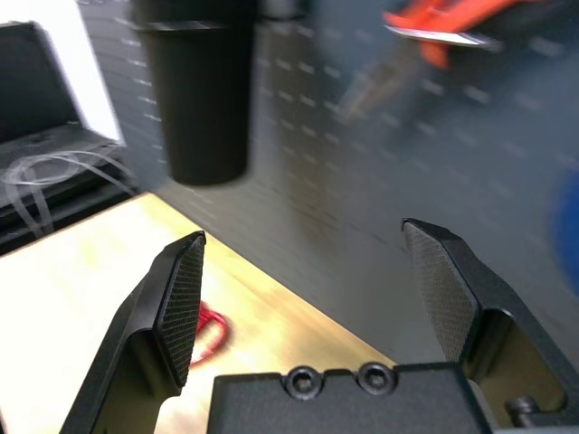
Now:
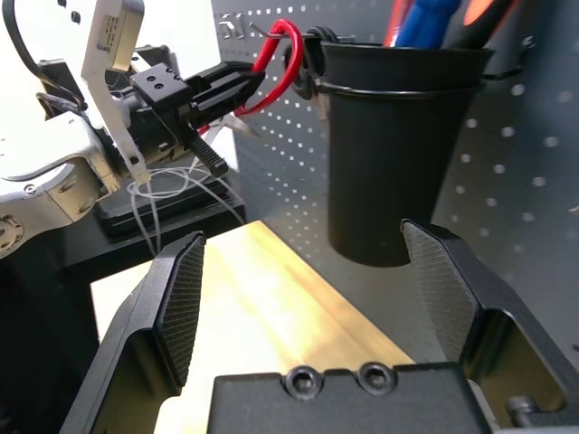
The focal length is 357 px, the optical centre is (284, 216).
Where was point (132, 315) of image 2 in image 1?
on the gripper
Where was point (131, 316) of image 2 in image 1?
on the gripper
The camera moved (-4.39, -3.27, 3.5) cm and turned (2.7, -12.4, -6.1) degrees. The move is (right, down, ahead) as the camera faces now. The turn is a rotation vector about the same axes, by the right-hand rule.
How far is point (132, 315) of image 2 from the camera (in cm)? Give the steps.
Same point in image 1: it moves with the camera, so can't triangulate
Depth ≈ 8.4 cm
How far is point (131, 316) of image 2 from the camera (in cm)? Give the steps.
Same point in image 1: it moves with the camera, so can't triangulate
Depth ≈ 8.3 cm
